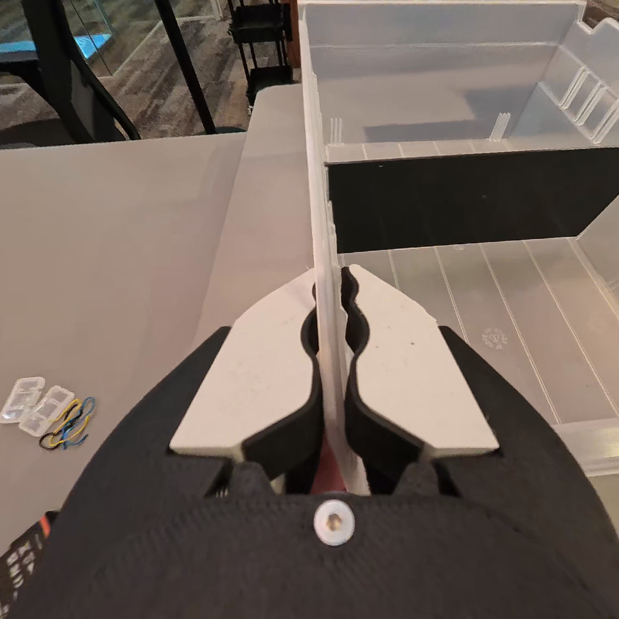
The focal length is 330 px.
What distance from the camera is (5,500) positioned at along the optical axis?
0.253m

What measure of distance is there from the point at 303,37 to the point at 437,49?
11.4 centimetres

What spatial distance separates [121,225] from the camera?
41.0 centimetres

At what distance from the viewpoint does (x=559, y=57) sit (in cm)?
22.3

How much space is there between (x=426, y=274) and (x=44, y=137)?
47.69 inches

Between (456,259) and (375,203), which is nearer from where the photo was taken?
(375,203)

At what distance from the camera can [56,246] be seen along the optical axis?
403 mm

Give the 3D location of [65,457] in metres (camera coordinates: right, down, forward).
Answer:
(-0.177, 0.108, 0.263)

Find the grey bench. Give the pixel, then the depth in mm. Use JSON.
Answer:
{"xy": [95, 243], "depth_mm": 397}

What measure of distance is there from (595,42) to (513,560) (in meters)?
0.311

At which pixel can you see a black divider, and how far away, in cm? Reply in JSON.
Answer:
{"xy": [486, 197], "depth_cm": 19.0}

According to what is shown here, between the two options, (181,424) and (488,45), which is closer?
(181,424)

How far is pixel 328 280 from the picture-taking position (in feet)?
0.372

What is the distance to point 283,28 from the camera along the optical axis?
157.2 centimetres

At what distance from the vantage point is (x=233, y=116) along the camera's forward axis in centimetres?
196.3

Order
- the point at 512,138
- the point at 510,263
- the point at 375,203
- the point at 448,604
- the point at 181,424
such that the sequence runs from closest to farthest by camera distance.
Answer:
the point at 448,604 < the point at 181,424 < the point at 375,203 < the point at 510,263 < the point at 512,138

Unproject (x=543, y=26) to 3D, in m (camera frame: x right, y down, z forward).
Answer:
(0.172, -0.207, 0.215)

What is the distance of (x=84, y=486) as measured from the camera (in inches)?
2.45

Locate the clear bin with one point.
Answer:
(495, 46)

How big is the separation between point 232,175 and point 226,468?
44.6cm
